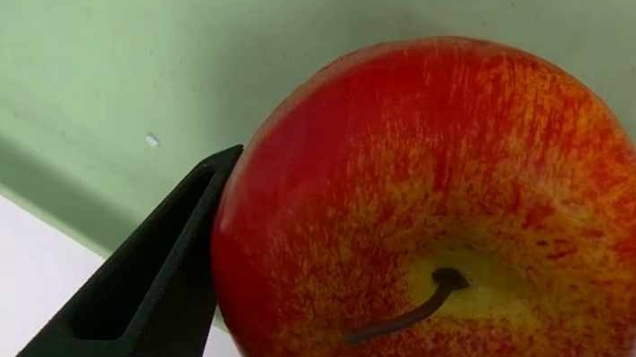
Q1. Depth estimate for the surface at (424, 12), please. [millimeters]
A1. 139 millimeters

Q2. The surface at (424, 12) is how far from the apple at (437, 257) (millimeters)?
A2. 76 millimeters

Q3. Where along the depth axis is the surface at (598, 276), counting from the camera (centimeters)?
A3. 7.8 centimeters

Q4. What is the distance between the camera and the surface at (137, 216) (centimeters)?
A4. 16.8 centimeters

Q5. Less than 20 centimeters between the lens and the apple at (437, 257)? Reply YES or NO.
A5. YES

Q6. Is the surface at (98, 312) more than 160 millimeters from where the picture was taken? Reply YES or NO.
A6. NO

